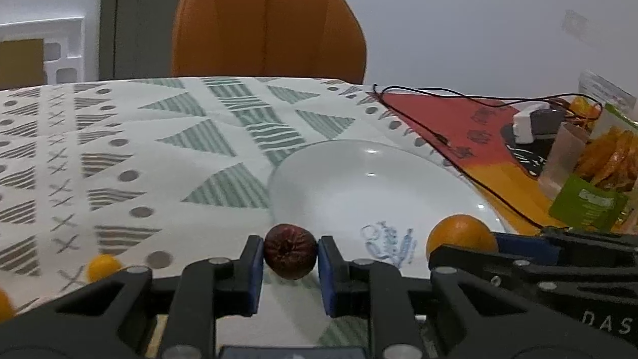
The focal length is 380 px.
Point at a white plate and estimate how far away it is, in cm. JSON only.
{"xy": [371, 195], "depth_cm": 34.3}
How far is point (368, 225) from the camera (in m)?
0.311
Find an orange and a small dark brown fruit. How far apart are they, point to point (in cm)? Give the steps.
Orange: at (467, 232), depth ≈ 17.5 cm
Small dark brown fruit: at (289, 248), depth ≈ 14.0 cm
Offset in the image plane ≈ 9.0 cm
Depth offset = 17.5 - 14.0 = 3.5 cm
Total distance = √(offset in the image plane² + depth offset²) = √(9.0² + 3.5²) = 9.7 cm
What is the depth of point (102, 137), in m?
0.333
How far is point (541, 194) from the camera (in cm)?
44.9
